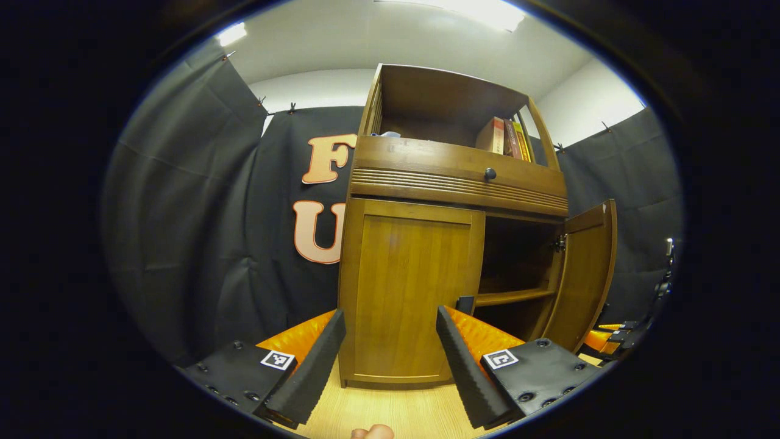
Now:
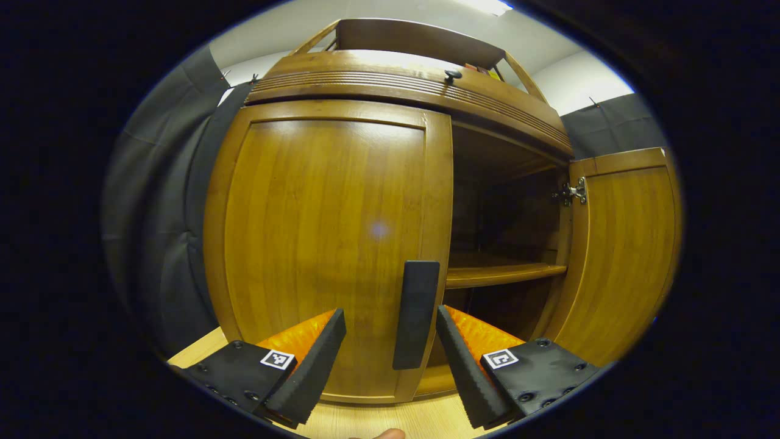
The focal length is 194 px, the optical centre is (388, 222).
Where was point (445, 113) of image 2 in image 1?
[482, 210]
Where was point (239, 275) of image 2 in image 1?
[366, 307]
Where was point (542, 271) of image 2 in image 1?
[537, 295]
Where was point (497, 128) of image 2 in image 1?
[512, 212]
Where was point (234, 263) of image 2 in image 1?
[364, 301]
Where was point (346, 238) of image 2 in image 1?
[430, 286]
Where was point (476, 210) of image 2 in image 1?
[498, 245]
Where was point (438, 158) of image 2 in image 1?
[476, 242]
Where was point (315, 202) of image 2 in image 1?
[416, 269]
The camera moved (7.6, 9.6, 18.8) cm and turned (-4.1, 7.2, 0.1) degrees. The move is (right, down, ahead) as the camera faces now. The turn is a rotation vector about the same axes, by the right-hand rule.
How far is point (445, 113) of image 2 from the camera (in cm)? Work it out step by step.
In image 1: (482, 210)
Lens distortion: too large to triangulate
Estimated depth ≈ 20.2 cm
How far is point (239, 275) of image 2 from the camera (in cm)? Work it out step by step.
In image 1: (366, 307)
Lens distortion: too large to triangulate
Estimated depth ≈ 15.8 cm
